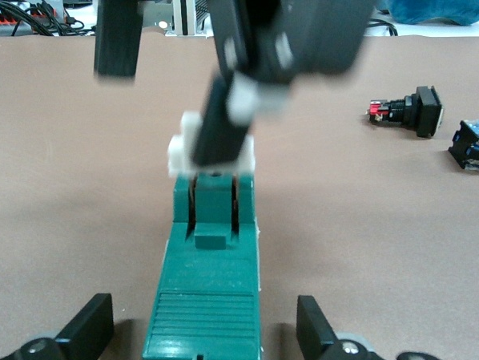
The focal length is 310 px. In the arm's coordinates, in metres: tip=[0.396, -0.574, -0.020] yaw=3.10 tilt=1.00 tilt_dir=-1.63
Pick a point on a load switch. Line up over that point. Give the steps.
Load switch: at (207, 281)
Where the gripper would land: (205, 313)
Offset right in the picture ≈ 0.002 m
Offset up in the picture ≈ -0.011 m (measured in the arm's xy plane; from this camera angle, the point appears above the landing spot)
Picture right, in the arm's axes = (cos(yaw), sin(yaw)) = (cos(3.10), sin(3.10)) = (-0.999, 0.042)
Picture up, in the arm's axes = (-sin(yaw), cos(yaw)) = (-0.042, -0.999)
Move = offset right × picture right + offset up × picture up = 0.002 × (-0.999, 0.042) + (-0.011) × (-0.042, -0.999) = (-0.002, 0.011) m
Goal = tip + move = (0.396, -0.574) + (-0.002, 0.011) = (0.394, -0.563) m
Distance to move = √((-0.002)² + 0.011²) = 0.011 m
Already lined up (within 0.02 m)? 0.011 < 0.02, so yes
